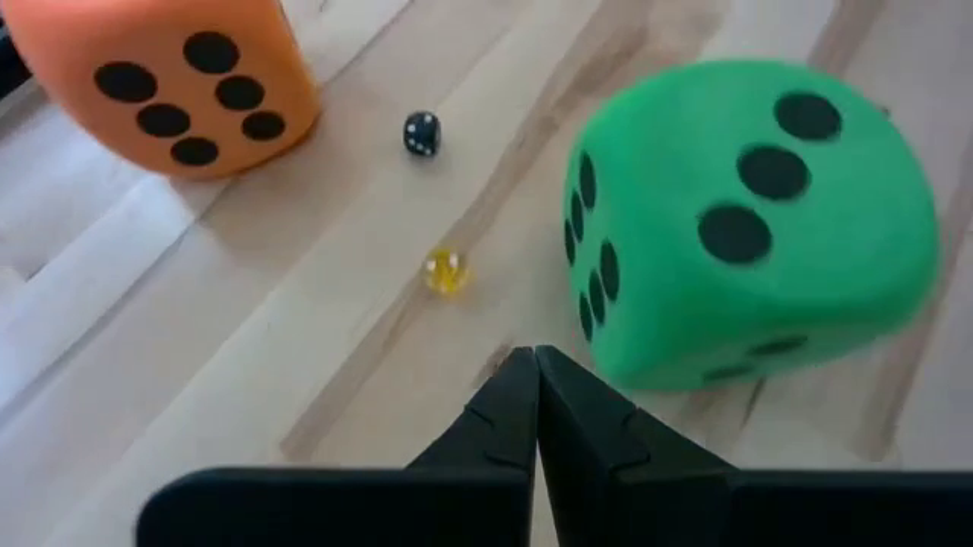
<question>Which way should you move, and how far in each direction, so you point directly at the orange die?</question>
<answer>0.118 metres to the left, 0.064 metres up</answer>
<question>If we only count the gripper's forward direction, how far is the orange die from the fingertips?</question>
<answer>0.084 metres</answer>
